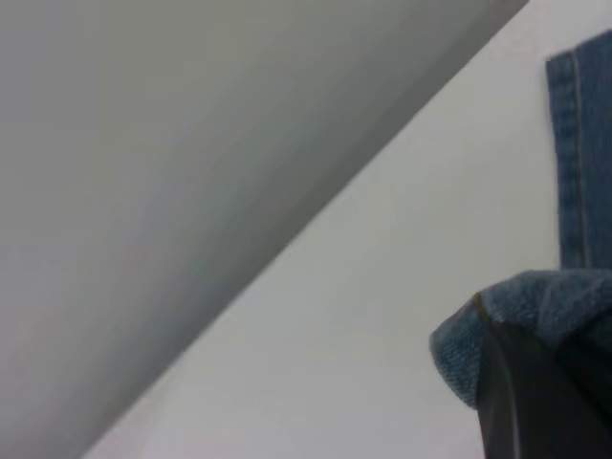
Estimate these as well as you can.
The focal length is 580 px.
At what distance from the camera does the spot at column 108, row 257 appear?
It's roughly 50.2 centimeters from the lens.
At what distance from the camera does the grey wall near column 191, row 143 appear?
It's roughly 46.9 centimeters from the lens.
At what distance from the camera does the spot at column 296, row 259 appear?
It's roughly 45.5 centimeters from the lens.
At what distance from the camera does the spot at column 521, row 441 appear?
It's roughly 8.2 centimeters from the lens.
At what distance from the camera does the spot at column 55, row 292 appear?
It's roughly 50.1 centimeters from the lens.
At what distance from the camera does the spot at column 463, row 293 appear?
It's roughly 36.4 centimeters from the lens.
